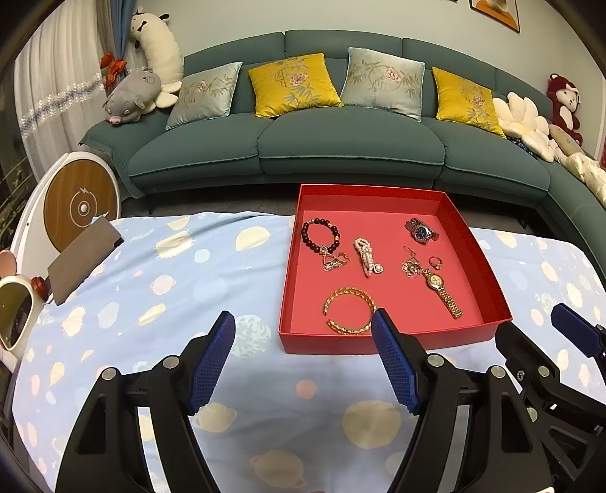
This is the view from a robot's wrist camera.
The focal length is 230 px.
### what is distance of the point at (256, 115) to the camera
966mm

### Which is further off, the gold metal watch @ (441, 288) or the spot @ (421, 230)?
The spot @ (421, 230)

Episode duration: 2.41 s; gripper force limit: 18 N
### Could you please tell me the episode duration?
The episode duration is 2.41 s.

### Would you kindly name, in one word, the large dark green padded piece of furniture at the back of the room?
Sofa

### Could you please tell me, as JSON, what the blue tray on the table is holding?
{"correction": "The tray is red, not blue.", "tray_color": "red", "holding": ["watches", "bracelets", "other small jewellery-like items"]}

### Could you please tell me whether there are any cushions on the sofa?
Yes, there are several cushions on the sofa.

